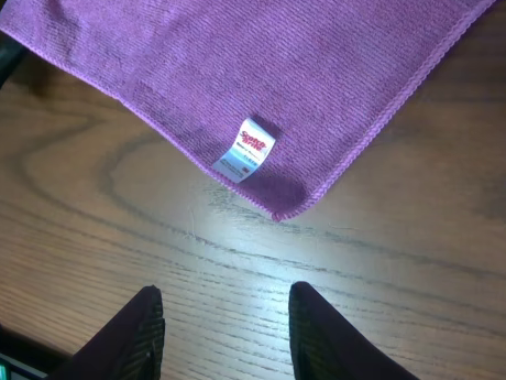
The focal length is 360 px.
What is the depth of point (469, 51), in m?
0.157
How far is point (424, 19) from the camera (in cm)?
15.7
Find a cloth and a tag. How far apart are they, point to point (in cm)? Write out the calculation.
Cloth: pixel (301, 56), depth ≈ 18.7 cm
Tag: pixel (245, 155), depth ≈ 20.6 cm
Gap in the image plane ≈ 5.8 cm
Depth gap = 20.6 - 18.7 = 1.9 cm
Straight-line distance = √(gap in the image plane² + depth gap²) = √(5.8² + 1.9²) = 6.1 cm
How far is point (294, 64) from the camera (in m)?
0.190
